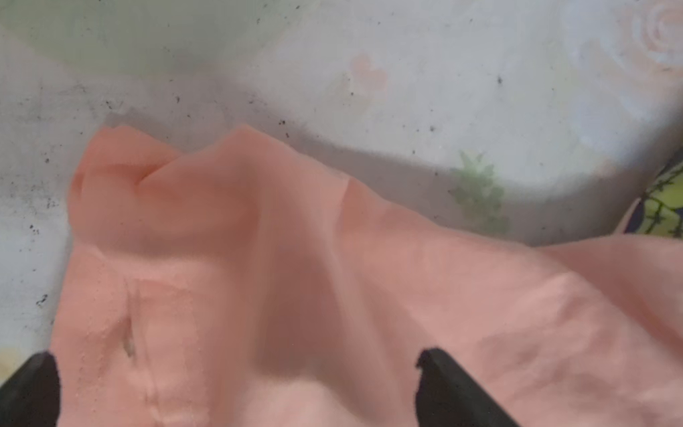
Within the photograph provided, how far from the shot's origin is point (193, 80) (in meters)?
0.172

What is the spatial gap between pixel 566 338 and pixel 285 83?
12.7 centimetres

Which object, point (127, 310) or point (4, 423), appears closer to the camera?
point (4, 423)

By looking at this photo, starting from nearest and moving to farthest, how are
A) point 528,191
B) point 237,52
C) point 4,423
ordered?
point 4,423
point 237,52
point 528,191

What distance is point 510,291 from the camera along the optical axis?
0.173 meters

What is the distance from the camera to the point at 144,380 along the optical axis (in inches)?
6.53

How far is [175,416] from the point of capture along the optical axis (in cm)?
16.7

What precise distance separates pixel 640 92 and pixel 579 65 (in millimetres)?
27

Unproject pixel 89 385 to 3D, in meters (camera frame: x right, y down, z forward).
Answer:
(-0.093, 0.059, 0.163)

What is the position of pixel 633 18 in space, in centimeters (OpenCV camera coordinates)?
(12.2, -8.1, 21.5)

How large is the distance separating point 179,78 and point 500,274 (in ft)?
0.443

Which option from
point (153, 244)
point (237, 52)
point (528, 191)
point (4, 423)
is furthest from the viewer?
point (528, 191)

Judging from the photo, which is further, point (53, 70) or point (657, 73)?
point (657, 73)

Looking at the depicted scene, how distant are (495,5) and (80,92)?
179mm

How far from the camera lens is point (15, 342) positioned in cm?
16.5

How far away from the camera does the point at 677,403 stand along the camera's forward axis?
0.598 feet

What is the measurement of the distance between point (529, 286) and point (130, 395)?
0.472ft

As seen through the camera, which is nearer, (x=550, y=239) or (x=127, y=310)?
(x=127, y=310)

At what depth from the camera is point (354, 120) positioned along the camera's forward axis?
0.190 m

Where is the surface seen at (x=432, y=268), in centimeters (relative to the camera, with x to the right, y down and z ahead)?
(2.8, 1.5, 17.0)

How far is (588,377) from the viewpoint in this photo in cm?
17.9

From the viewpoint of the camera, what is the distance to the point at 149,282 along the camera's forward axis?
161mm

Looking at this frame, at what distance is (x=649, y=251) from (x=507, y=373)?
6.6cm
